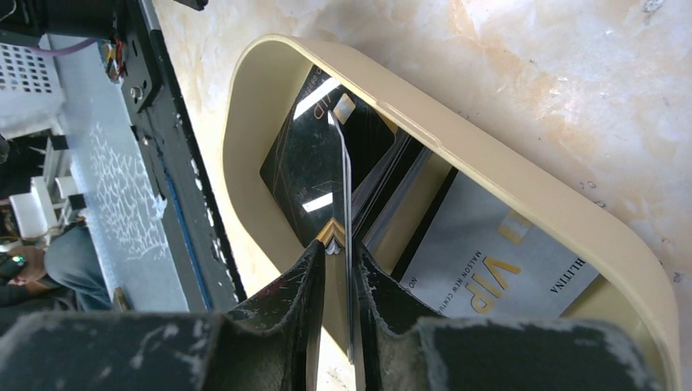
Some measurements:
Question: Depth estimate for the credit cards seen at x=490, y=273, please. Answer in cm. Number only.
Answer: 13.0

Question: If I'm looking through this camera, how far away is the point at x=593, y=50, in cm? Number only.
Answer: 10.4

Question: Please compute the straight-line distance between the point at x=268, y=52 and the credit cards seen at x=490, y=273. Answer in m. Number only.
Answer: 0.128

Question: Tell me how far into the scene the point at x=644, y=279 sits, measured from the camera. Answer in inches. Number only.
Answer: 3.2

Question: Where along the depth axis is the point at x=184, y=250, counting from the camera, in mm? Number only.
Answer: 364

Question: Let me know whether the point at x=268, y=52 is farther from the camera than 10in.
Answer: nope

